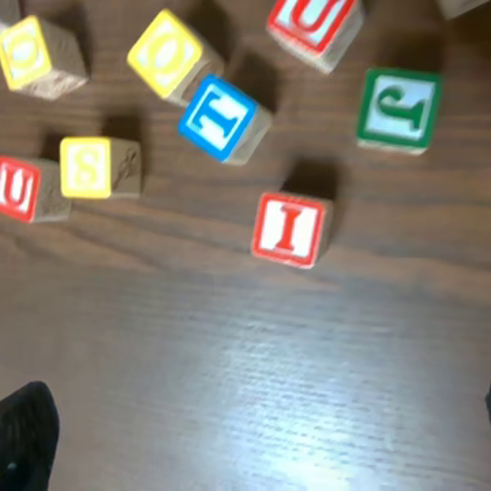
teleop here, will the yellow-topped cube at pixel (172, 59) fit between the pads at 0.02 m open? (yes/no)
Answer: No
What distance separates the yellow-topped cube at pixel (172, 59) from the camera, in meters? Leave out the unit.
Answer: 0.206
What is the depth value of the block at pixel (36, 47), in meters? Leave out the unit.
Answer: 0.227
